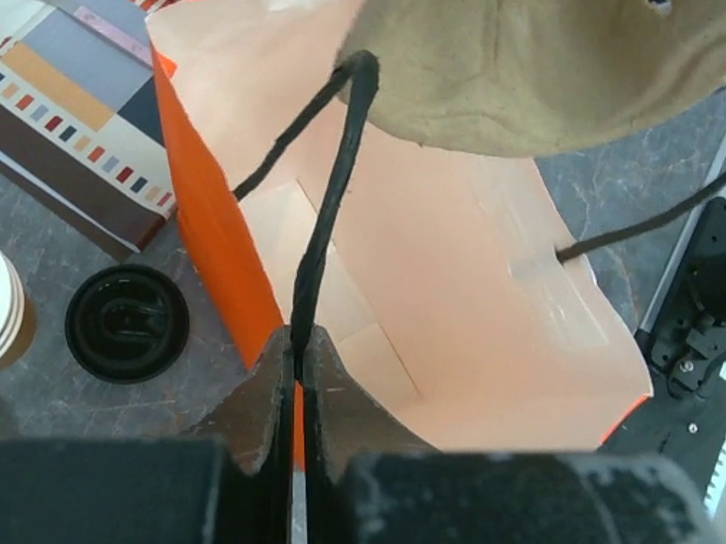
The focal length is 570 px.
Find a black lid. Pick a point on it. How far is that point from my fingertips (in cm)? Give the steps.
Where the fingertips would meet: at (300, 337), depth ≈ 14.9 cm
Black lid: at (126, 325), depth ≈ 40.9 cm
Forward = object depth - fingertip depth = 40.9 - 14.9 = 26.0 cm
Right of the fingertips ≈ -12.9 cm
Down from the fingertips ≈ 2.3 cm
Distance = √(forward² + right² + down²) = √(26.0² + (-12.9)² + 2.3²) = 29.1 cm
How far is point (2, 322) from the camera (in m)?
0.302
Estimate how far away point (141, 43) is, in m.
0.479
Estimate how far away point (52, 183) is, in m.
0.438
